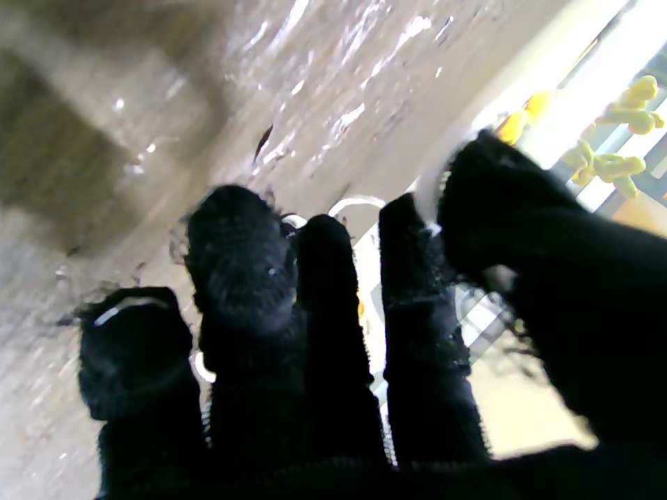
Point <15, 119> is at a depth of 5.9 cm.
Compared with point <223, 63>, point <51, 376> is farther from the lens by 3.5 cm.
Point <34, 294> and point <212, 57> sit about 7.4 cm from each other.
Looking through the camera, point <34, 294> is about 9.1 cm away.
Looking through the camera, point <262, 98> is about 11.4 cm away.
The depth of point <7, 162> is 6.3 cm.
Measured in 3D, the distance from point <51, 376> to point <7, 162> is 9.6 cm.
